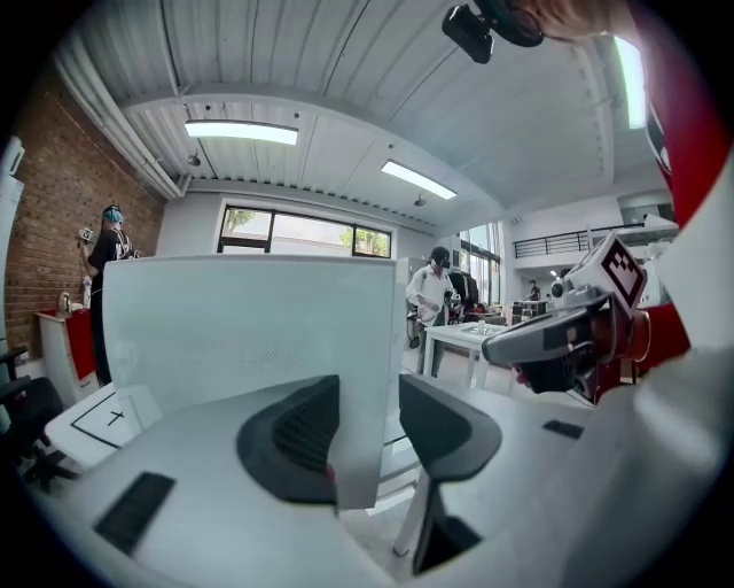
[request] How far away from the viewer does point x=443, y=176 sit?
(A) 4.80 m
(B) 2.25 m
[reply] B
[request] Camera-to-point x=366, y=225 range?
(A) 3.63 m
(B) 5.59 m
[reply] A
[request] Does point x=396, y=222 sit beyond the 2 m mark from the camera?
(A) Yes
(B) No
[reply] A
